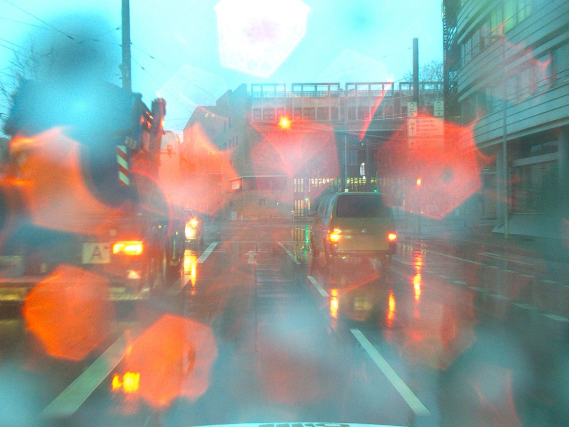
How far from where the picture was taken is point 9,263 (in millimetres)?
8084

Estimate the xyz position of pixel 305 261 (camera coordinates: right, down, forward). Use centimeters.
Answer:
(53, 117, 1457)

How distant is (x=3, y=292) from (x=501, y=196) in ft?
83.5

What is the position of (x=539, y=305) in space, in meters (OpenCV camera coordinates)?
(4.16, 1.42, 9.45)

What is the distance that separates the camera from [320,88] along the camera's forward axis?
118ft

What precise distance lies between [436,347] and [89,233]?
30.8 m

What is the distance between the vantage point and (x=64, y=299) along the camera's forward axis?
7992mm

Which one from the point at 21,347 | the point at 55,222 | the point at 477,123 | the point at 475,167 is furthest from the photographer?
the point at 475,167

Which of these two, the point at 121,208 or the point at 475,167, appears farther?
the point at 475,167

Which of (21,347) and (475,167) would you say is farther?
(475,167)

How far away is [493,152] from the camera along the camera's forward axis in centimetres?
3463

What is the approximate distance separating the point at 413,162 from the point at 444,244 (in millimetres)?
5138

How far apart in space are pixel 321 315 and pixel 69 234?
7.25 metres

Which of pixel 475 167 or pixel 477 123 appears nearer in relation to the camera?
pixel 477 123

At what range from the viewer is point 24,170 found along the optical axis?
8.86 meters

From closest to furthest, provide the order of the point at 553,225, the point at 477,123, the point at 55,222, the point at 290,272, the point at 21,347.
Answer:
1. the point at 21,347
2. the point at 55,222
3. the point at 290,272
4. the point at 553,225
5. the point at 477,123

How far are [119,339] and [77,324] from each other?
0.71 metres

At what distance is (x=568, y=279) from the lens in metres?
22.9

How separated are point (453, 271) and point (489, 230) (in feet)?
10.5

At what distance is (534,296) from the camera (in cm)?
1029

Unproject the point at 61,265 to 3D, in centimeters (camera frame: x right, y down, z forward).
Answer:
(-316, 70, 809)

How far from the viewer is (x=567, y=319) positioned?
27.4ft

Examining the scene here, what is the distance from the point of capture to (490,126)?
34.5 metres
